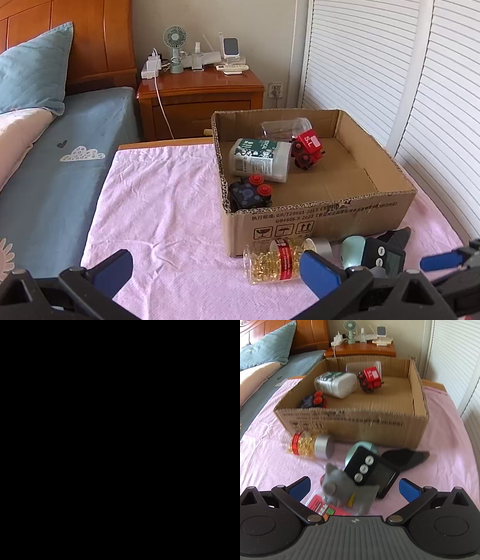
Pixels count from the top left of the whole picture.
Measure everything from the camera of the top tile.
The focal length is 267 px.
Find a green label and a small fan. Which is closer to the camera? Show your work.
Green label: at (261, 160), depth ≈ 35.6 cm
Small fan: at (175, 45), depth ≈ 99.0 cm
Compare the depths: 35.6 < 99.0
Answer: green label
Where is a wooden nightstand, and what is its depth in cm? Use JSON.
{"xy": [201, 100], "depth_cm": 94.0}
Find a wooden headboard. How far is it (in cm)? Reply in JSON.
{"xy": [40, 17], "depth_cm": 79.4}
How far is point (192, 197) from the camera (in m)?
0.386
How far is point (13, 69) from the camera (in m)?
0.707
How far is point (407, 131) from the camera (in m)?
0.595
